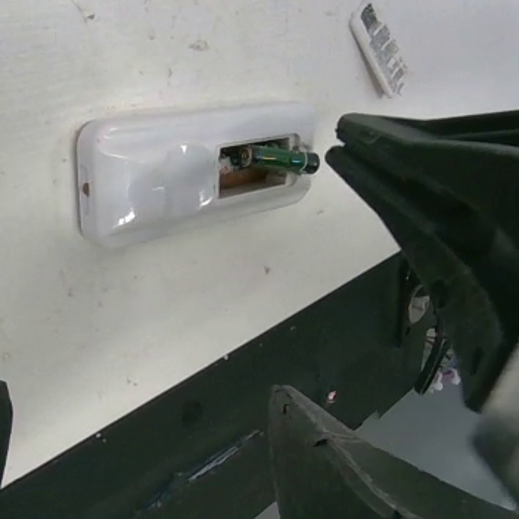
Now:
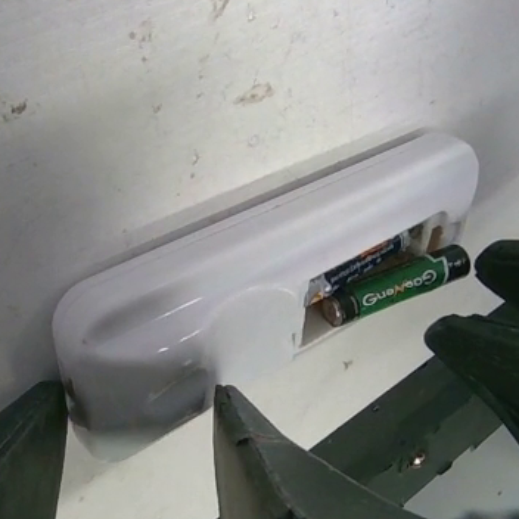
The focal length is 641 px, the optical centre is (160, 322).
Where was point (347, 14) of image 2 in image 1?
[243, 14]
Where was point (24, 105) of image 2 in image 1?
[93, 16]
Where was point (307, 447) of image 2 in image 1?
[245, 339]
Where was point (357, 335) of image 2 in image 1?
[271, 246]
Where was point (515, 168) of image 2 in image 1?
hidden
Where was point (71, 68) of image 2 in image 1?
[114, 3]
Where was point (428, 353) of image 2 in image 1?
[324, 288]
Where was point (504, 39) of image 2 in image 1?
[334, 56]
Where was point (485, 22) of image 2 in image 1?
[320, 42]
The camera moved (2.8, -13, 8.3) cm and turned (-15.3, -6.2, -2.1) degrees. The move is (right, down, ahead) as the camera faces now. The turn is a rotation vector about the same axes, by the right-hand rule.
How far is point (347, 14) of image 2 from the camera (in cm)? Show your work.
Same point in image 1: (243, 14)
Lens distortion: small
Corrected for the turn = (243, 14) rotated by (15.3, 6.2, 2.1) degrees = (356, -241)
Disparity in y = -241 - 14 = -255 px
Pixels from centre = -241 - 322 = -563 px
Depth = (focal length · move down - pixels from centre · move ahead) / disparity = (641 · (-13) - (-563) · 8.3) / (-255) = (-8333 - (-4672.9)) / (-255) = -3660.1 / (-255) = 14.4 cm
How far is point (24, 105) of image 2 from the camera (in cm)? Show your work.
Same point in image 1: (93, 16)
Lens distortion: small
Corrected for the turn = (93, 16) rotated by (15.3, 6.2, 2.1) degrees = (174, -231)
Disparity in y = -231 - 105 = -336 px
Pixels from centre = -231 - 322 = -553 px
Depth = (focal length · move down - pixels from centre · move ahead) / disparity = (641 · (-13) - (-553) · 8.3) / (-336) = (-8333 - (-4589.9)) / (-336) = -3743.1 / (-336) = 11.1 cm
